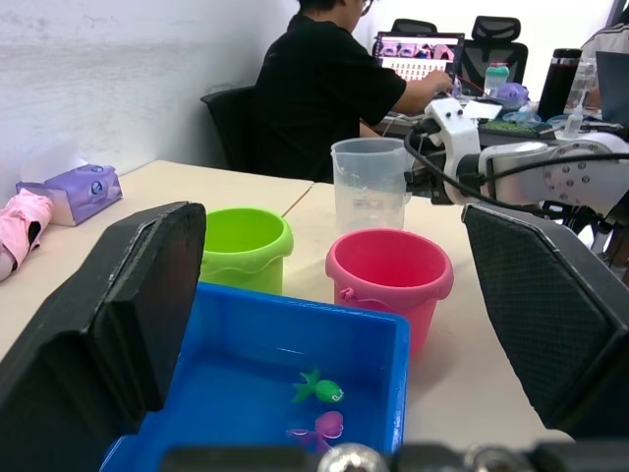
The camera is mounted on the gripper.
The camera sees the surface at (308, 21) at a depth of 102 centimetres.
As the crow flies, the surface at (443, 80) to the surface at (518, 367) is 110 centimetres.
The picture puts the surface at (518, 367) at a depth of 8 centimetres.
